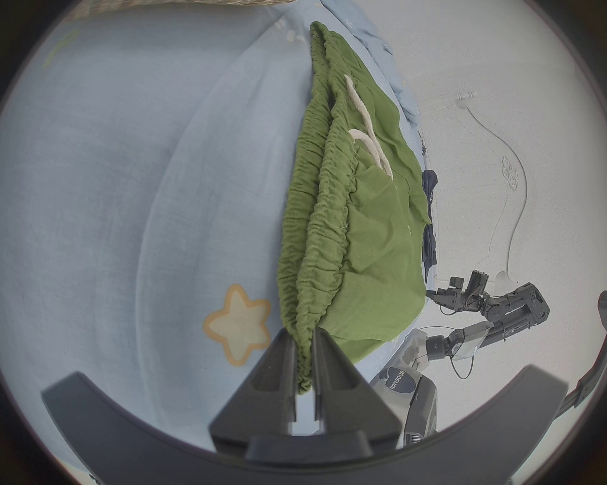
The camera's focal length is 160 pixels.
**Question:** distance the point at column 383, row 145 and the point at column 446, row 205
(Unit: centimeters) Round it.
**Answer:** My estimate is 96 centimeters.

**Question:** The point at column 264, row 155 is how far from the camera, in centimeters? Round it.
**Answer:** It's about 9 centimeters away.

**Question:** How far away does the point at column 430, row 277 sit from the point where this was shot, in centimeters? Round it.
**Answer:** Approximately 67 centimeters.

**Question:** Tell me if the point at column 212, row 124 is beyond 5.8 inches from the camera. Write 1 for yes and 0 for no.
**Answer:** 0

